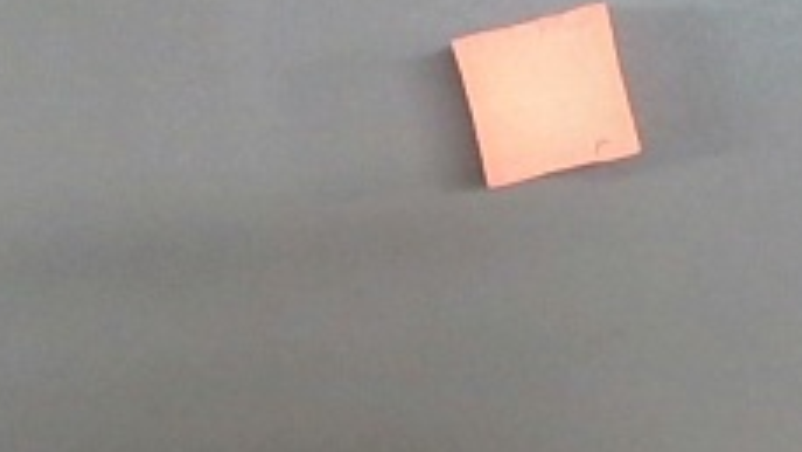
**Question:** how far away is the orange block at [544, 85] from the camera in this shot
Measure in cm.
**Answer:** 53 centimeters

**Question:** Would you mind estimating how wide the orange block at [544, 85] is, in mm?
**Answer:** 59 millimeters

